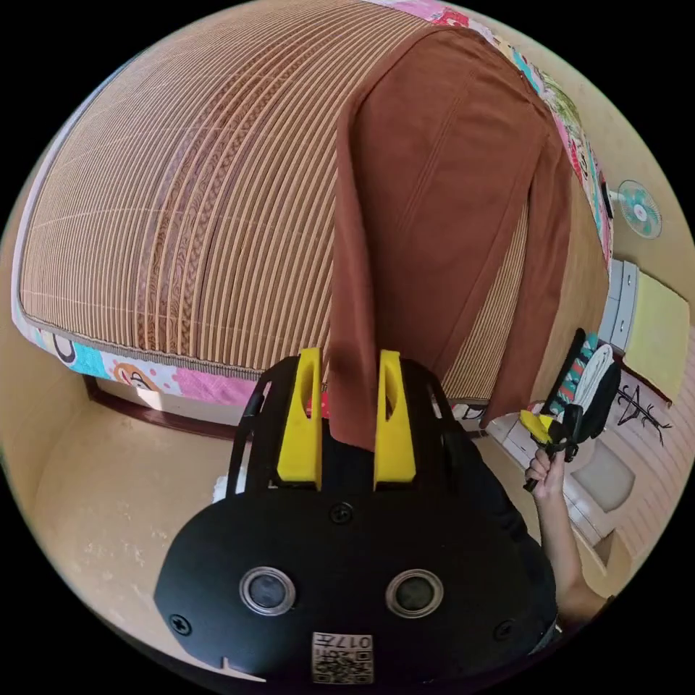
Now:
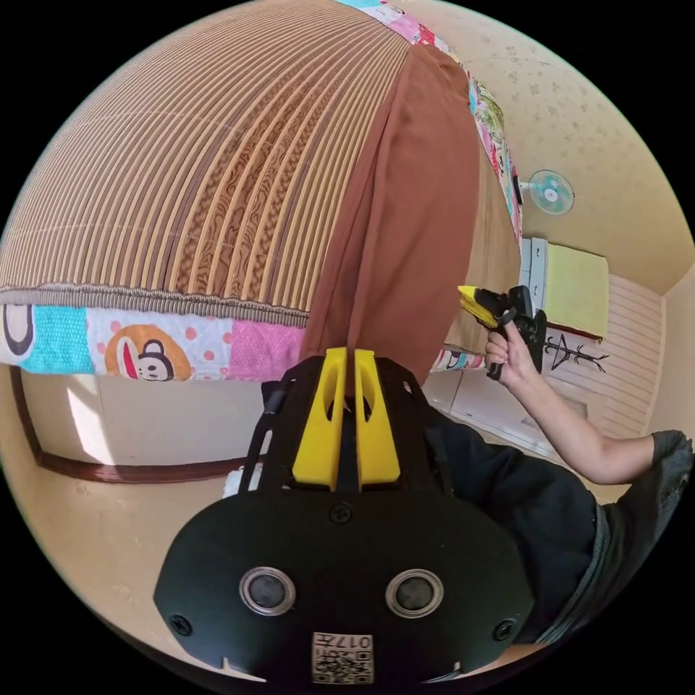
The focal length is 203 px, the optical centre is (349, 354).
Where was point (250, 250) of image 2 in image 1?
[176, 317]
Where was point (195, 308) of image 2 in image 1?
[151, 358]
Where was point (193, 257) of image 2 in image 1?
[143, 325]
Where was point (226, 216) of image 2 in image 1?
[156, 292]
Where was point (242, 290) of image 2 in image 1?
[177, 347]
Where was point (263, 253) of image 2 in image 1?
[187, 317]
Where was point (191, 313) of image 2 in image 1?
[150, 360]
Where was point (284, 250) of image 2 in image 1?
[203, 313]
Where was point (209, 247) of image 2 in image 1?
[150, 318]
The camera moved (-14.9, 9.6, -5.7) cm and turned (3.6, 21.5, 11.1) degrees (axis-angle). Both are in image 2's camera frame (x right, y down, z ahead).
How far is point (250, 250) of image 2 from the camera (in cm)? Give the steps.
In image 1: (176, 317)
Lens distortion: too large to triangulate
Depth by eye: about 14.5 cm
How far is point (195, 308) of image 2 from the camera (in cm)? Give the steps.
In image 1: (151, 358)
Lens distortion: too large to triangulate
Depth by eye: about 12.8 cm
